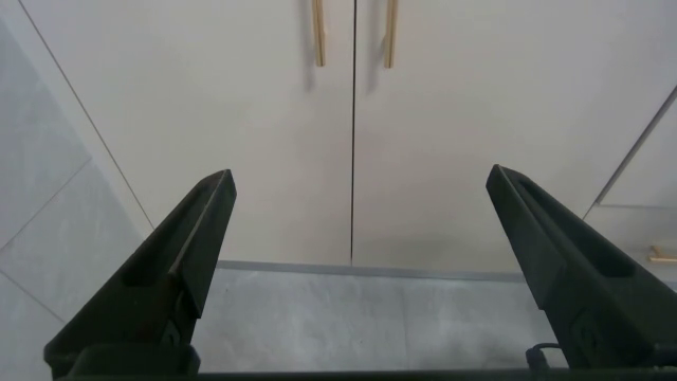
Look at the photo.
Question: Q: distance between the cabinet doors at (346, 127) and the surface at (365, 210)?
Answer: 6.5 inches.

Question: Tell me the distance between the surface at (291, 271) and the surface at (77, 291).
Answer: 16.0 inches.

Question: How far away does the cabinet doors at (346, 127) sit from the point where this was shot?
Answer: 18.7 inches.

